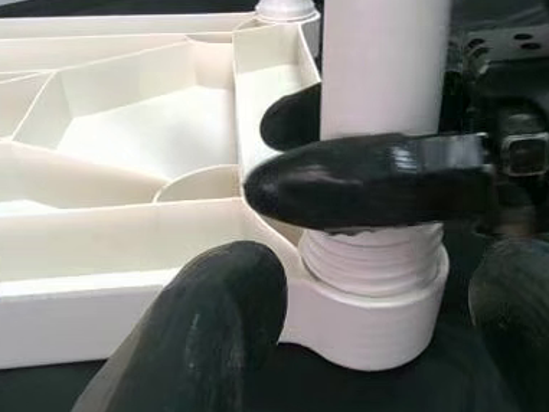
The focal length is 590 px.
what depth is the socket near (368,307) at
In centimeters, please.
19.6
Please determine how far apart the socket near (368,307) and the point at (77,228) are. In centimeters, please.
11.7
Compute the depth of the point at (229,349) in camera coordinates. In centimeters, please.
7.2
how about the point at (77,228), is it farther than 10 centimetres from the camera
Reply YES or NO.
YES
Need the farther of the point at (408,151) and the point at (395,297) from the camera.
point at (395,297)
